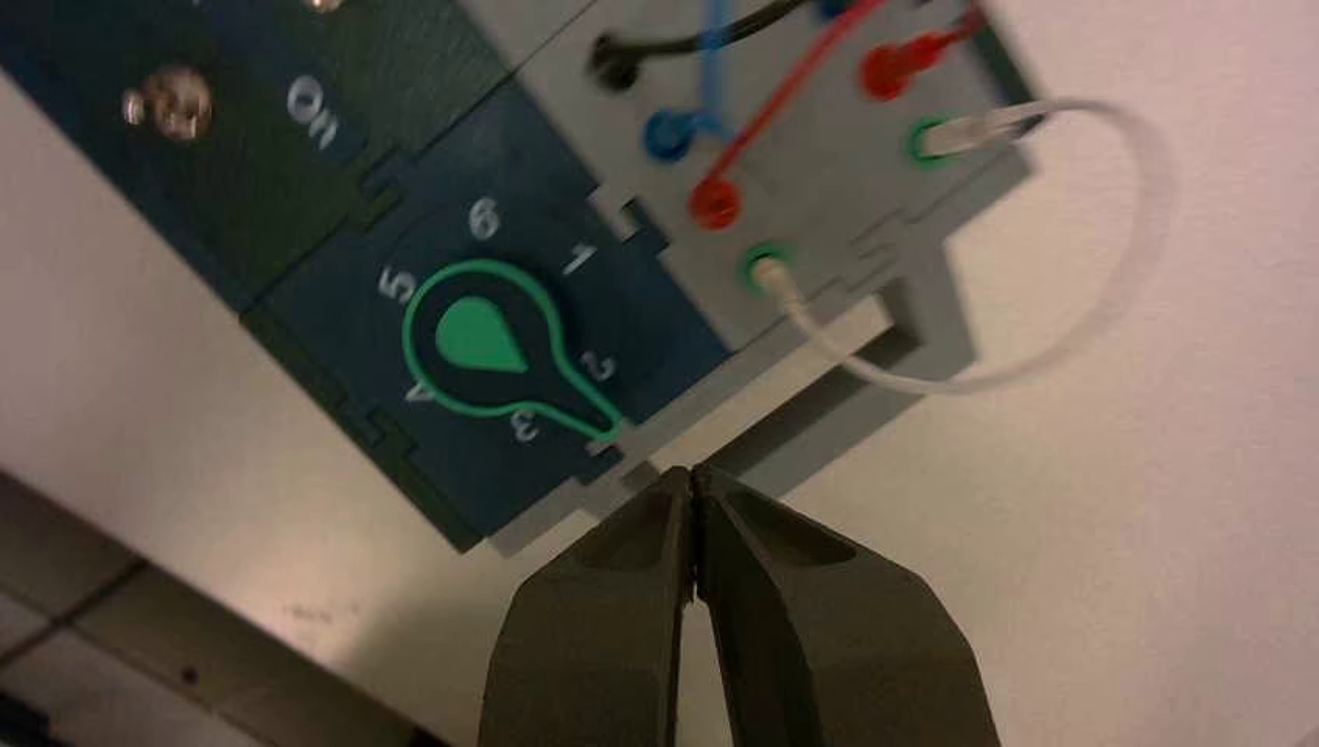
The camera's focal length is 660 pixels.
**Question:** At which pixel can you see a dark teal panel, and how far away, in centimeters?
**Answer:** (615, 298), 19.2 cm

